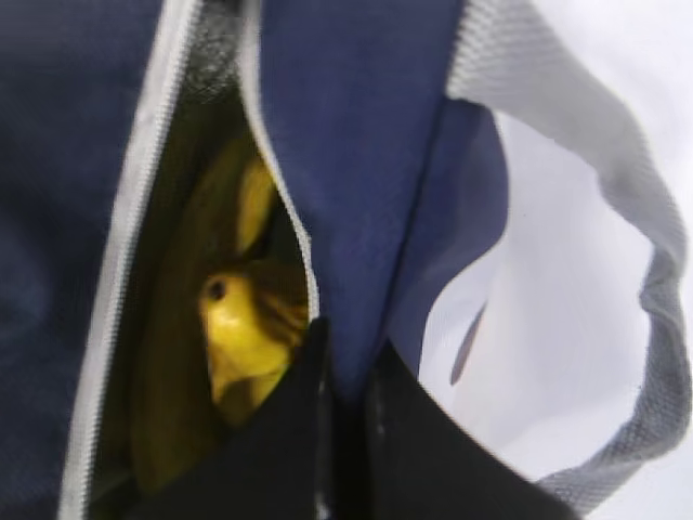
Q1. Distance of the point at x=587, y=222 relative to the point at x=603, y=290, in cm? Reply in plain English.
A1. The point at x=587, y=222 lies at a distance from the point at x=603, y=290 of about 4.0 cm.

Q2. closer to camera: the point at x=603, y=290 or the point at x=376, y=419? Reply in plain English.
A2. Of the point at x=603, y=290 and the point at x=376, y=419, the one in front from the camera's view is the point at x=376, y=419.

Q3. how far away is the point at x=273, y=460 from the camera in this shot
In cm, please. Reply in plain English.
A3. In this image, the depth of the point at x=273, y=460 is roughly 6.7 cm.

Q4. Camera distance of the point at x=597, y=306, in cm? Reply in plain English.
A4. The depth of the point at x=597, y=306 is 30.0 cm.

